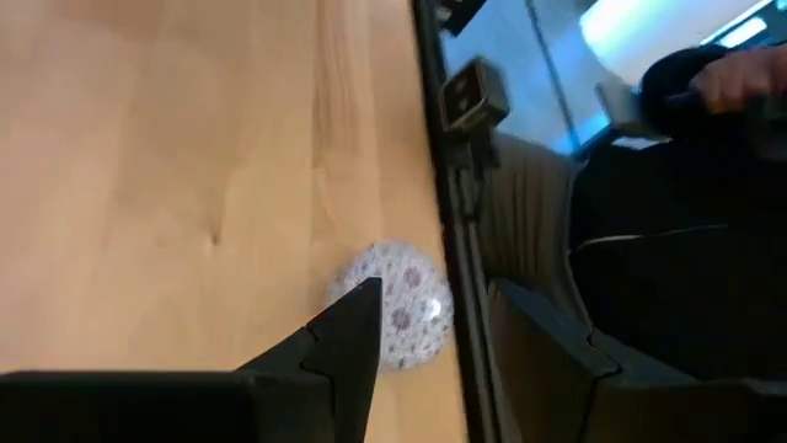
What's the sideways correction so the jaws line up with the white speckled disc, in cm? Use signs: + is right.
-0.9

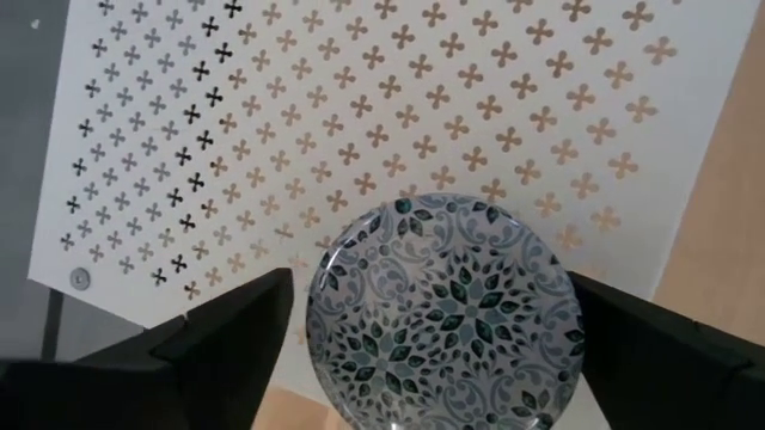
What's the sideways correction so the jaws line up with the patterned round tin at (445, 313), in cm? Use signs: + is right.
0.3

